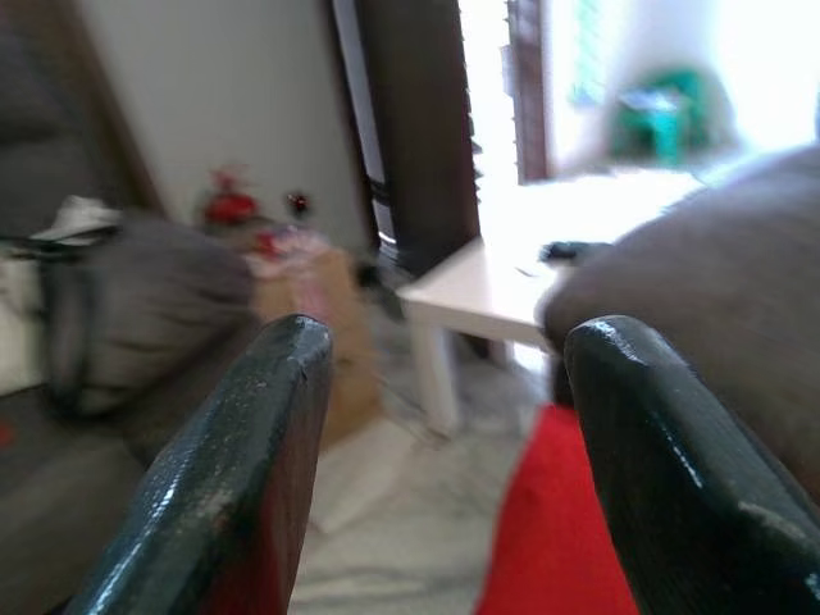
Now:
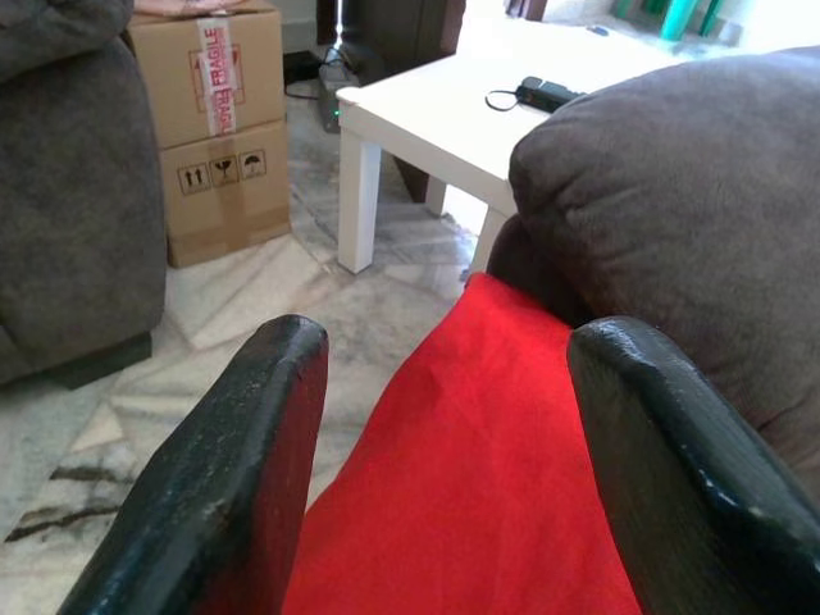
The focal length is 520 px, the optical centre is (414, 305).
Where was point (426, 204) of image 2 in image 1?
[494, 363]
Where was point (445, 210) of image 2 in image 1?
[512, 364]
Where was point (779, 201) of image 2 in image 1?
[726, 305]
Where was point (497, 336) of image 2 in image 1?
[566, 448]
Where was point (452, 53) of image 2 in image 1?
[477, 235]
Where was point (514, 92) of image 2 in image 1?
[542, 260]
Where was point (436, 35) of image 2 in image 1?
[460, 224]
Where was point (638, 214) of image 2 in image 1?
hidden
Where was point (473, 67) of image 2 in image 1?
[499, 244]
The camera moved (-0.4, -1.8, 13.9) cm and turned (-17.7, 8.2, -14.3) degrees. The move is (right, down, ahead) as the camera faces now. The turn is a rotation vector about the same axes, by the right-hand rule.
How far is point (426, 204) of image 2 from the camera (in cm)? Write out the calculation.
Match in image 1: (494, 363)
Lens distortion: small
Corrected for the turn = (494, 363) rotated by (17.7, -8.2, 14.3) degrees = (423, 211)
Shift in y = 211 − 204 = 7 px, too small to triangulate
Depth ≈ 115.3 cm
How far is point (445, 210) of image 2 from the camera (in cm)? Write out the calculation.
Match in image 1: (512, 364)
Lens distortion: small
Corrected for the turn = (512, 364) rotated by (17.7, -8.2, 14.3) degrees = (440, 217)
Shift in y = 217 − 210 = 7 px, too small to triangulate
Depth ≈ 114.7 cm
